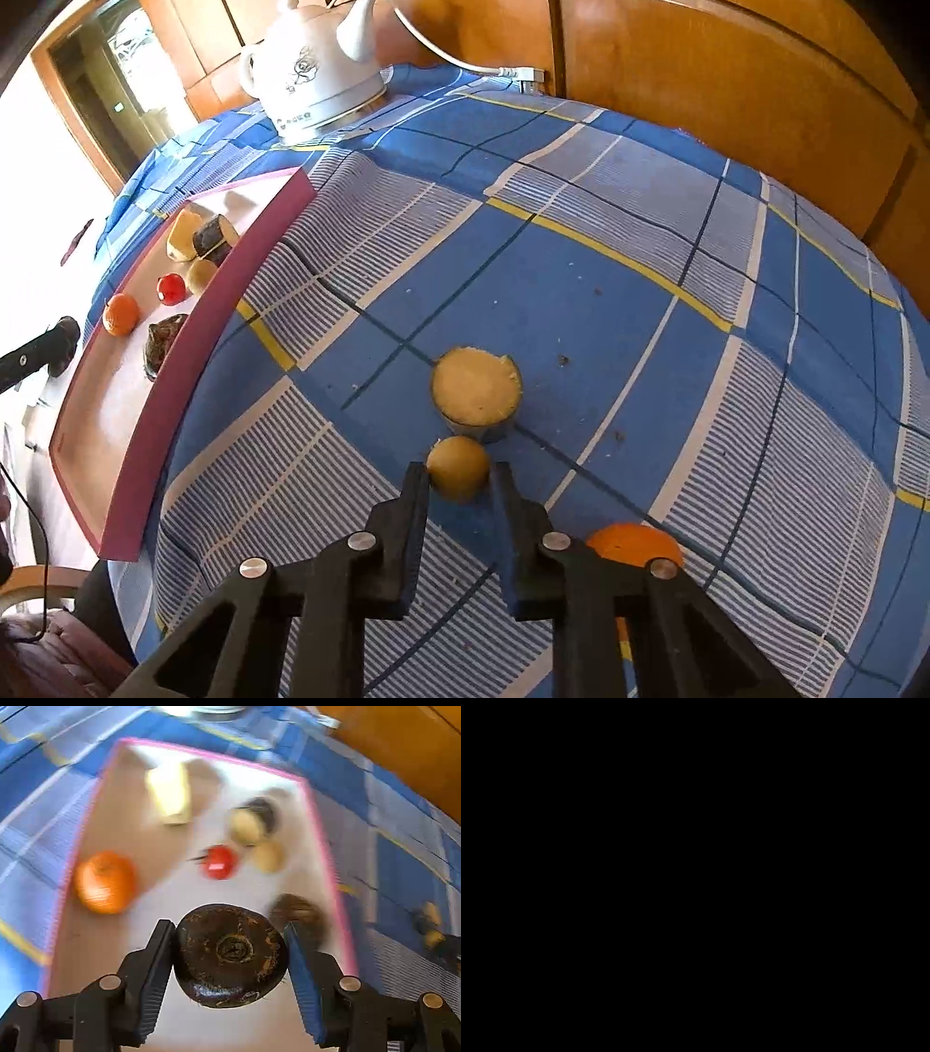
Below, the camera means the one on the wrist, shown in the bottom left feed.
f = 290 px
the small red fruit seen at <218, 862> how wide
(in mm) 25
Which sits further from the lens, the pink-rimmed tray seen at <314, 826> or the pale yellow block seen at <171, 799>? pink-rimmed tray
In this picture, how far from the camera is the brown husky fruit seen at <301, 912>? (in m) 0.19
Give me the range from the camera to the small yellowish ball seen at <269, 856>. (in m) 0.22
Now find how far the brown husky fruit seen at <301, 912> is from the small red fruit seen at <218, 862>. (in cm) 7
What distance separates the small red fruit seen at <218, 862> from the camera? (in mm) 204
